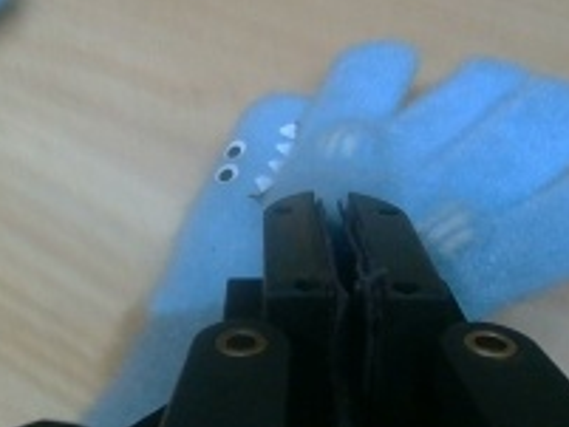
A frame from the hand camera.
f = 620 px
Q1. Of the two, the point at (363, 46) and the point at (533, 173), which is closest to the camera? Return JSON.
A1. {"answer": "point at (533, 173)"}

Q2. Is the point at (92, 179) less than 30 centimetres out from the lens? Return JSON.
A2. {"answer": true}

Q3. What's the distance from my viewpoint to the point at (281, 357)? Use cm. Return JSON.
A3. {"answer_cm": 6.9}

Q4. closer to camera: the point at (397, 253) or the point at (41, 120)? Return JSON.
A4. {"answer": "point at (397, 253)"}

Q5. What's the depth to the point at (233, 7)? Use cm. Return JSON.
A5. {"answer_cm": 18.4}

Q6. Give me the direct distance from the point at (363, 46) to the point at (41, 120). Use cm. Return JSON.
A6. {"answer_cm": 9.2}

